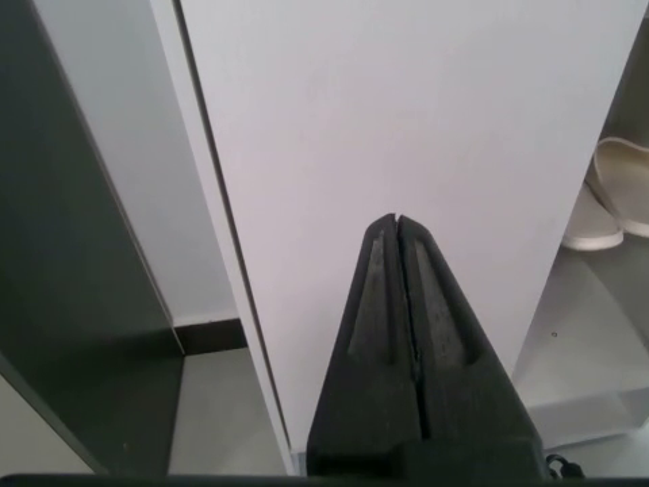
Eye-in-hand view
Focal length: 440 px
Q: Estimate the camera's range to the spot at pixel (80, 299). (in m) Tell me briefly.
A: That's 0.408 m.
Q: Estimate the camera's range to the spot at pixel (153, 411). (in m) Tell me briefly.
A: That's 0.535 m.
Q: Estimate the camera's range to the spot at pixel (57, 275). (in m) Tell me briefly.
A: That's 0.377 m.
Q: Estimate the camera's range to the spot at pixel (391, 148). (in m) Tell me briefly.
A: That's 0.234 m.
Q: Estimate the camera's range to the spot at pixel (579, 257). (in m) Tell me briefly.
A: That's 0.590 m.
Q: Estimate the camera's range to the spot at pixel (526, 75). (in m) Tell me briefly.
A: That's 0.216 m.
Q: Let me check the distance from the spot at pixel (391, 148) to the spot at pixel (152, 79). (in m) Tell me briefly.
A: It comes to 0.304 m.
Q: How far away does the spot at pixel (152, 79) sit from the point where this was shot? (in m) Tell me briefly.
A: The depth is 0.437 m.
